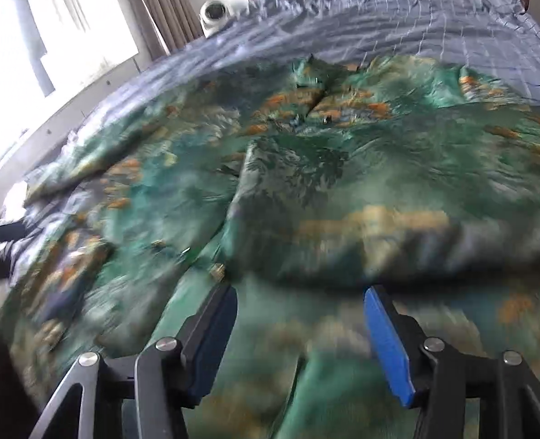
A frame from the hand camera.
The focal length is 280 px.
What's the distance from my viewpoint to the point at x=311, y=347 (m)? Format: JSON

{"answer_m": 0.126}

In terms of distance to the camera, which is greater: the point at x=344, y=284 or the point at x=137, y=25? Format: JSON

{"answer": "point at x=137, y=25"}

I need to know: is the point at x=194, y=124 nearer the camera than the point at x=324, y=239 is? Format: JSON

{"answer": false}

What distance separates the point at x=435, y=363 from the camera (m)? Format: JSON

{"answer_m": 0.060}

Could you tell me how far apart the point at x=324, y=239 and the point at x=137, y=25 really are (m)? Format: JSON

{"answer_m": 2.537}

